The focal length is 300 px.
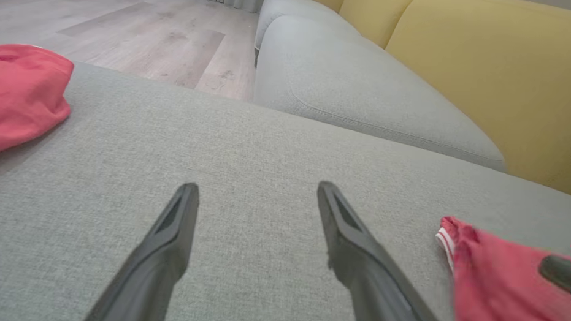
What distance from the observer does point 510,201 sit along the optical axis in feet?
1.313

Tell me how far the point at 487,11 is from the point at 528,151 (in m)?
0.534

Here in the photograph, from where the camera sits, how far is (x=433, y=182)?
0.370 metres

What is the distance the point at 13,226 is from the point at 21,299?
5.0cm

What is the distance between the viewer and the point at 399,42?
4.881 feet

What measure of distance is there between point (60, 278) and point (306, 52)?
818mm

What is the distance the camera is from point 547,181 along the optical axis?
2.310 ft

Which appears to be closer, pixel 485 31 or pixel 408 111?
pixel 408 111

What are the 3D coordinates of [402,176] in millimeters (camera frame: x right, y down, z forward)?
(134, 18, 358)

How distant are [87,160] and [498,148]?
3.032 feet

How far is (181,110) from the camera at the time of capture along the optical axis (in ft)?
1.101

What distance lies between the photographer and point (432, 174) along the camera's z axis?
1.276 ft

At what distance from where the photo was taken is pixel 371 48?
122.6 centimetres

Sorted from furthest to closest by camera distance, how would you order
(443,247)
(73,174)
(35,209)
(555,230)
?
(555,230) > (443,247) > (73,174) > (35,209)

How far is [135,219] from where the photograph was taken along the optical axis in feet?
0.630

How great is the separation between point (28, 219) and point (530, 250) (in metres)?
0.357

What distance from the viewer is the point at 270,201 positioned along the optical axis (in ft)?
0.813

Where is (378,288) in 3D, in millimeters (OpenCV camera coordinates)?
(21, 29, 69)

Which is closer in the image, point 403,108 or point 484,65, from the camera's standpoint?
point 403,108

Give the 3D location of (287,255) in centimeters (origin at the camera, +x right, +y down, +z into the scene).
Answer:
(0.2, 6.7, 20.9)

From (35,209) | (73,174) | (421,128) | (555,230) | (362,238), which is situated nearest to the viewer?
(362,238)

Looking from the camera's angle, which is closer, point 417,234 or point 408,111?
point 417,234

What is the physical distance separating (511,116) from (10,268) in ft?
3.272
